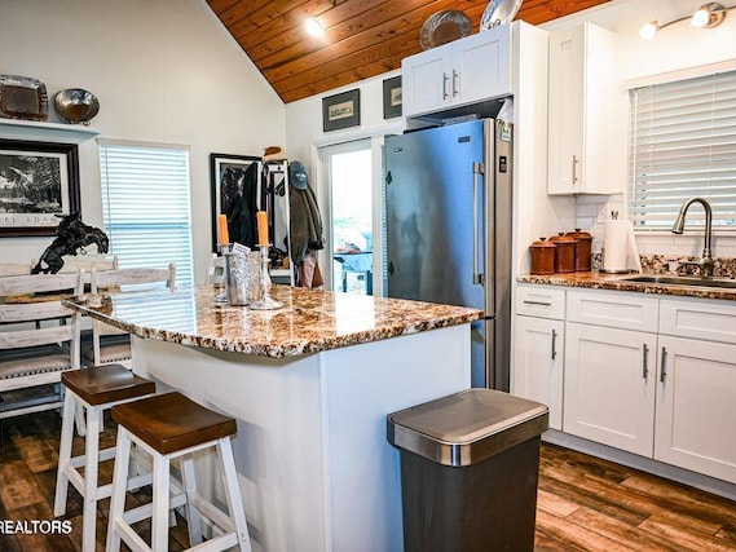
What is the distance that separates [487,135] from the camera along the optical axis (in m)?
3.01

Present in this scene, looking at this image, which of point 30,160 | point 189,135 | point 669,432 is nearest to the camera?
point 669,432

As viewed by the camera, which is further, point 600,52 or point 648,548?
point 600,52

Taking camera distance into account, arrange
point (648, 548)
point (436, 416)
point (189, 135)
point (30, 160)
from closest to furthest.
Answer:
point (436, 416) → point (648, 548) → point (30, 160) → point (189, 135)

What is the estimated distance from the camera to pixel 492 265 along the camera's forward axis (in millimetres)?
3125

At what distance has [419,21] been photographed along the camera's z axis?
379 centimetres

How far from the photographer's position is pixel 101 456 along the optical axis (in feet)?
7.81

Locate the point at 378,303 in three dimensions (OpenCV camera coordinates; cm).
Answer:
(4, 10, 211)

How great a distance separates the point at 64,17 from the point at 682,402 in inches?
183

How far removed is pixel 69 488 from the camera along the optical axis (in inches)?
104

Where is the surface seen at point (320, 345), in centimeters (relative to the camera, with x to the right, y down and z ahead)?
(-12, 18, 144)

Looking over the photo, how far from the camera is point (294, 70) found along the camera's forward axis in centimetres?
493

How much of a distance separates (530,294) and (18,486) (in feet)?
8.80

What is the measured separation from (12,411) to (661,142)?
3842 mm

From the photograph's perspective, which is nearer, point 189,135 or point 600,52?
point 600,52

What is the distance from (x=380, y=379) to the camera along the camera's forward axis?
1682 mm

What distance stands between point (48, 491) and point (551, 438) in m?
2.51

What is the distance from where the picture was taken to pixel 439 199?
10.8 feet

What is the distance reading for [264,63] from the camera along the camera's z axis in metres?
5.10

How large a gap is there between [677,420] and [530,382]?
75 cm

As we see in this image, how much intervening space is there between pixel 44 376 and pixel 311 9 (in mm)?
3032

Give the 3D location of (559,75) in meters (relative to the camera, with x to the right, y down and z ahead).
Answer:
(1.06, -1.11, 3.17)

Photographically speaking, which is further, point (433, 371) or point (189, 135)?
point (189, 135)
